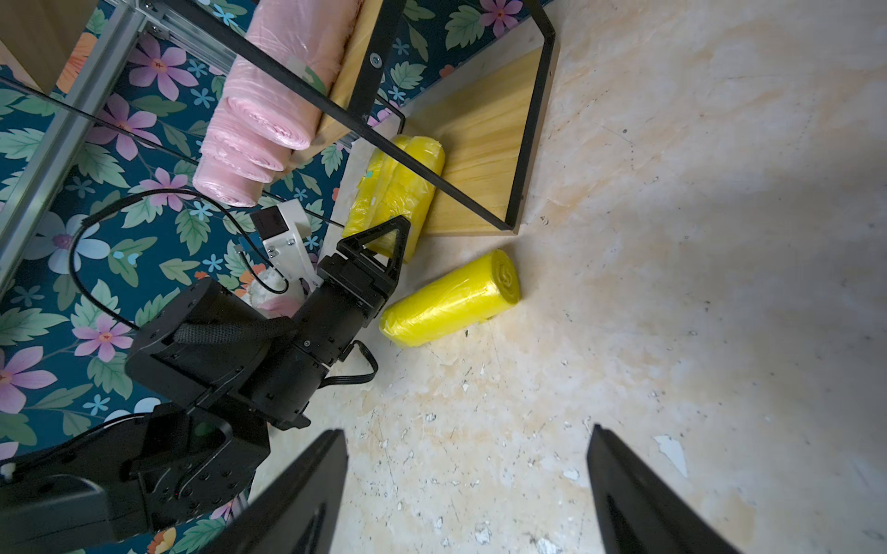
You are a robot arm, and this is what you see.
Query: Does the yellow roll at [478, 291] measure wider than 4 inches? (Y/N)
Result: N
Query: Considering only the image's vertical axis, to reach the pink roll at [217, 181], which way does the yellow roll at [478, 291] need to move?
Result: up
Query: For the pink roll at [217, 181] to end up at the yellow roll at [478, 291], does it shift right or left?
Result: right
